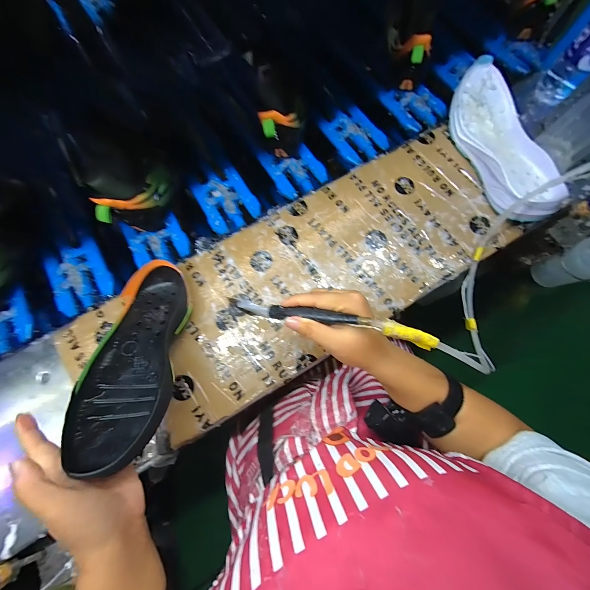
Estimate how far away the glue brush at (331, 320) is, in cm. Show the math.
Opposite edges: (230, 300), (439, 341)
Actual size across the line of sight ≈ 21.5 cm
Size in pixels = √((439 - 230)² + (341 - 300)²) = 213 px
Focal length ≈ 270 px
Depth = focal length × actual size / size in pixels = 270 × 21.5 / 213 = 27.3 cm
